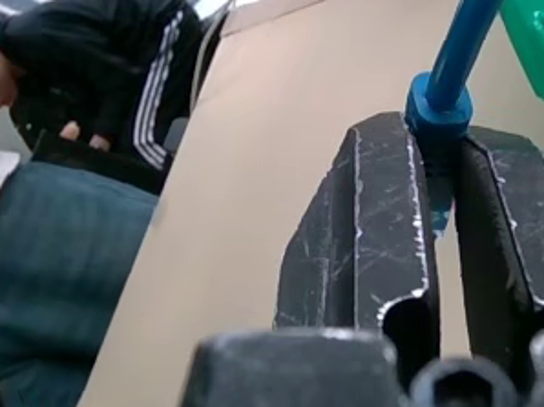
Question: What's the camera depth reading for the surface at (411, 30) (mm)? Answer in JSON.
Answer: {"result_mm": 370}

Question: Can you tell me whether the surface at (373, 283) or the surface at (219, 70) is closer to the camera? Answer in JSON.
Answer: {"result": "surface at (373, 283)"}

Question: Does the camera see the surface at (384, 305) at a greater distance than the surface at (451, 73)? Answer in JSON.
Answer: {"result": false}

Question: Tell me how far into the scene the surface at (512, 362) sits, measured from the camera. (Unit: mm) Answer in JSON.
Answer: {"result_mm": 64}

Question: Calculate the distance from the surface at (512, 362) to the surface at (411, 30). (Unit: mm) Answer in JSON.
Answer: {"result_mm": 328}

